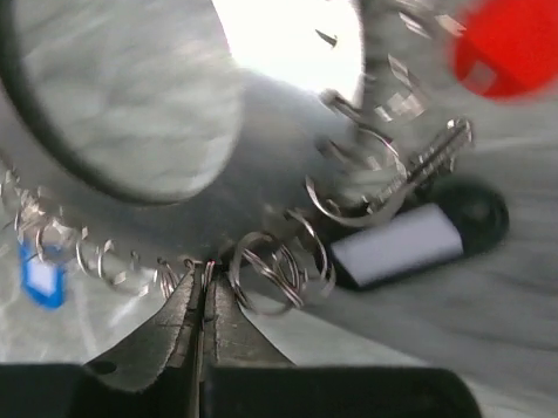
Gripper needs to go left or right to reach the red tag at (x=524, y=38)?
Right.

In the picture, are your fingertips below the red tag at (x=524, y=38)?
Yes.

